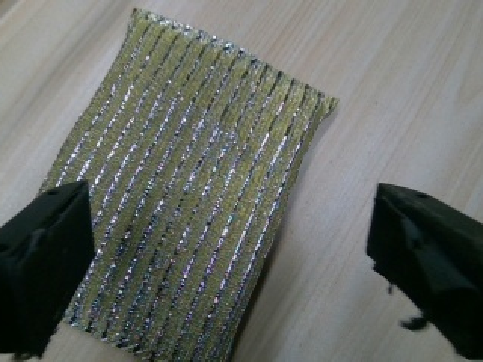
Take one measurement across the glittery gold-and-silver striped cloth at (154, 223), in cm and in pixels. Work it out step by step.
True span: about 13.2 cm
Endpoints: (105, 340), (232, 44)
Span in the image = sqrt((232 - 105)^2 + (340 - 44)^2) = 322 px
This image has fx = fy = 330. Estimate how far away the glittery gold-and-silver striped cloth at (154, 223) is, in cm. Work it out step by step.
Distance from the camera = focal length * true span / span in the image = 330 * 13.2 / 322 = 13.5 cm
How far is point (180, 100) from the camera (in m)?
0.140
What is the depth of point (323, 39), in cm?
14.8
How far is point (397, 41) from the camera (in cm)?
14.9
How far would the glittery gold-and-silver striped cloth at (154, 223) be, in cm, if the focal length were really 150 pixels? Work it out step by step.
Distance from the camera = focal length * true span / span in the image = 150 * 13.2 / 322 = 6.1 cm
